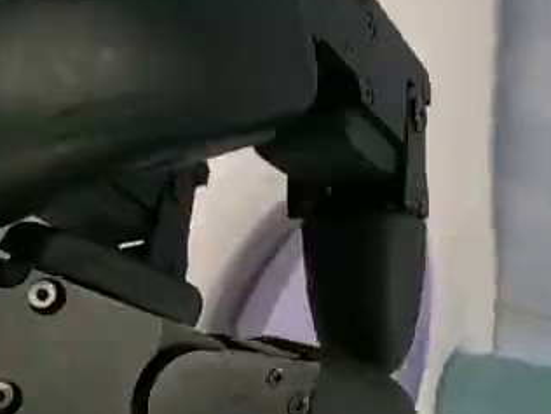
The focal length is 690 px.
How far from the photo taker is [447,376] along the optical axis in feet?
1.69

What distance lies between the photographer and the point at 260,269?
11.26 inches

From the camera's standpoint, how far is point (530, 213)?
22.15 inches

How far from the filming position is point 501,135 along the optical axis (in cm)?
54.7

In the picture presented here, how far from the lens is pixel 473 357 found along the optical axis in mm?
513

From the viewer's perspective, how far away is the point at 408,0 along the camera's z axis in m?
0.35

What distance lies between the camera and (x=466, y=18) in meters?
0.42

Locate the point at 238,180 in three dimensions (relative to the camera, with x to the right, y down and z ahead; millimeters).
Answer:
(-14, -9, 260)

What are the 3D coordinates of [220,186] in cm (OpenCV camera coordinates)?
(-1.9, -0.7, 25.3)

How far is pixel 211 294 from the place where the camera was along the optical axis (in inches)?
10.41

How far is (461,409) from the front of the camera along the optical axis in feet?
1.65
